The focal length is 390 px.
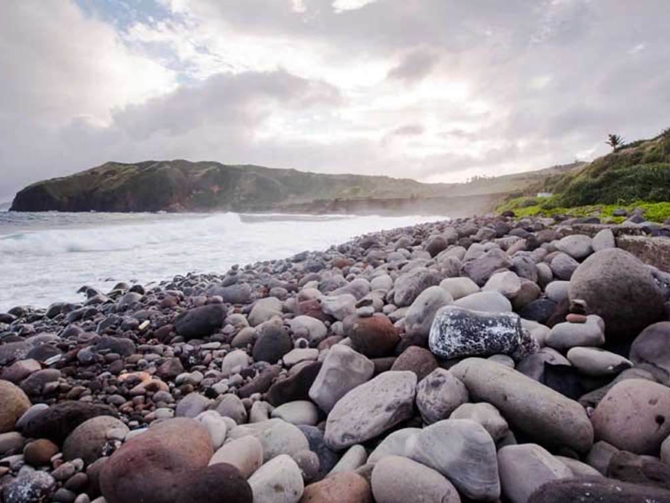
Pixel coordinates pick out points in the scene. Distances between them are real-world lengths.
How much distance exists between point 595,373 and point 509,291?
1064 mm

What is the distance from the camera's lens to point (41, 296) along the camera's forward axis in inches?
297

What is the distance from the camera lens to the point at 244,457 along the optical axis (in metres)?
2.03

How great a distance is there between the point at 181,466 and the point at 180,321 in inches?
113

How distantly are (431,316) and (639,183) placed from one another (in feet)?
33.8

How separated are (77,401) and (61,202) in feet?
288

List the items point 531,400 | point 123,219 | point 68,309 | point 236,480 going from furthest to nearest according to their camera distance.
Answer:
point 123,219 > point 68,309 > point 531,400 > point 236,480

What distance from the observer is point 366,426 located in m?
2.23

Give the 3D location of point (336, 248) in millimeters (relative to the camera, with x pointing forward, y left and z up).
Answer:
(10992, -36, 82)

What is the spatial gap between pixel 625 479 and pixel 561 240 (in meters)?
3.46

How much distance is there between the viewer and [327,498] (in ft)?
5.73

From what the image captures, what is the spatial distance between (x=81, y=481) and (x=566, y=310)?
3.37 meters

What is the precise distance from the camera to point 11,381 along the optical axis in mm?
3314

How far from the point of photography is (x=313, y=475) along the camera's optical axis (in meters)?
2.06

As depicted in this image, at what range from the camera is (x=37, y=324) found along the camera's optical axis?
5.75 meters

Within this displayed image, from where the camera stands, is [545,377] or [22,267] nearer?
[545,377]

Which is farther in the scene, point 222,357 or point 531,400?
point 222,357

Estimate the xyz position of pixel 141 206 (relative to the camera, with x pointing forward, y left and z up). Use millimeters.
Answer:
(79551, 38829, 9083)

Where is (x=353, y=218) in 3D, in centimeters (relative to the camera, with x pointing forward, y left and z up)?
(3649, -173, 301)

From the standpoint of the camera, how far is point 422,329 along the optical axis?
3.12 m

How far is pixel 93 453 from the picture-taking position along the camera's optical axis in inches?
93.0

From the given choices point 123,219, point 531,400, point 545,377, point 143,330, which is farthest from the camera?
point 123,219

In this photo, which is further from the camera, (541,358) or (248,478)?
(541,358)
